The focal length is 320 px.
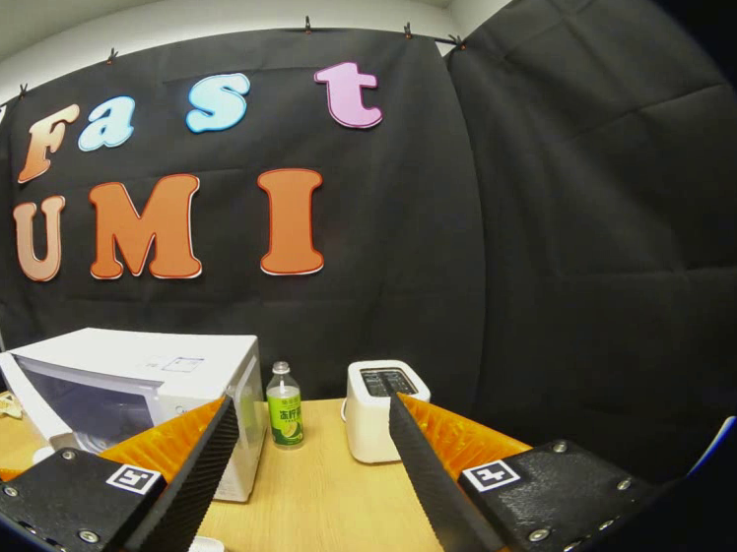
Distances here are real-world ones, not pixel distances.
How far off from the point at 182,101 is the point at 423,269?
926mm

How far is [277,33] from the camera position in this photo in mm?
749

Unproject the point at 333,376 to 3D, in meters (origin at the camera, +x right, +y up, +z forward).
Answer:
(-0.089, -0.319, 0.835)

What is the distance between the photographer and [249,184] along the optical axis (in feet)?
2.500

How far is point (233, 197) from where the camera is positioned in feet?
2.473

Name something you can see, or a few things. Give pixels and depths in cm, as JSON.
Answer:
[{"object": "microwave oven", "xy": [141, 391], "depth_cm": 31.0}]

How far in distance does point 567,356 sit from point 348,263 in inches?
25.70

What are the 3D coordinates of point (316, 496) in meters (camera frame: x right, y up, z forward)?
(-0.059, -0.398, 0.378)

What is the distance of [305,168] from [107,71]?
0.918 m

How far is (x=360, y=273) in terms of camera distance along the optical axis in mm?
837

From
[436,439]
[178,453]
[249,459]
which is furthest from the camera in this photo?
[249,459]

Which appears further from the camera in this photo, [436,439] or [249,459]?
[249,459]

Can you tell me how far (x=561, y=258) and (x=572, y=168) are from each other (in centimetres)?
25.4

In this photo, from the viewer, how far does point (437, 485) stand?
3.13 inches

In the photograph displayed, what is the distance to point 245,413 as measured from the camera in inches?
16.10

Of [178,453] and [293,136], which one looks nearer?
[178,453]

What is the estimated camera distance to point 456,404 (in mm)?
903

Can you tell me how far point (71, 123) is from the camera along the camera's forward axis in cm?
57.6
